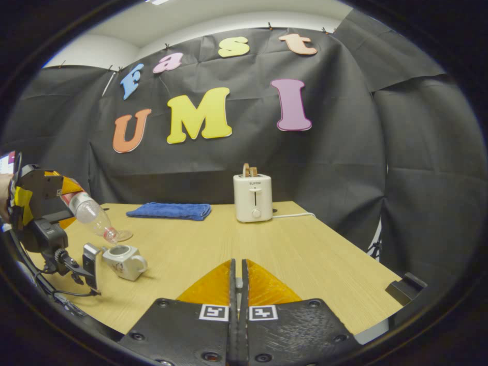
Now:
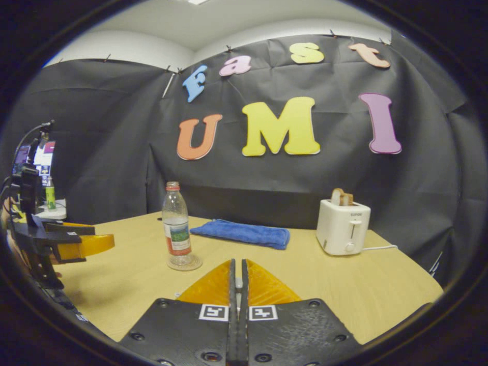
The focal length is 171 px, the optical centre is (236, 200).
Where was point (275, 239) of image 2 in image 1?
[194, 212]
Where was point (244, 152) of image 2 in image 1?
[168, 141]
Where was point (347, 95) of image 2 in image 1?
[262, 82]
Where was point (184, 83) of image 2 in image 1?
[121, 81]
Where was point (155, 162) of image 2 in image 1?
[95, 159]
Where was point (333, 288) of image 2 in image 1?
[233, 243]
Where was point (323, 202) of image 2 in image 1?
[234, 177]
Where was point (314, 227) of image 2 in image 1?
[233, 201]
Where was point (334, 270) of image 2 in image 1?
[240, 231]
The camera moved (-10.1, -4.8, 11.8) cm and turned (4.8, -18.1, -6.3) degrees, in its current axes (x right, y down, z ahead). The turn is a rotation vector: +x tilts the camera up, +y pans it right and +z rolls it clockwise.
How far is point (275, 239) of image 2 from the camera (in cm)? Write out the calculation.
Same point in image 1: (194, 212)
Lens distortion: too large to triangulate
Depth ≈ 55.7 cm
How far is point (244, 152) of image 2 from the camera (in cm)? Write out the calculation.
Same point in image 1: (168, 141)
Lens distortion: too large to triangulate
Depth ≈ 86.0 cm
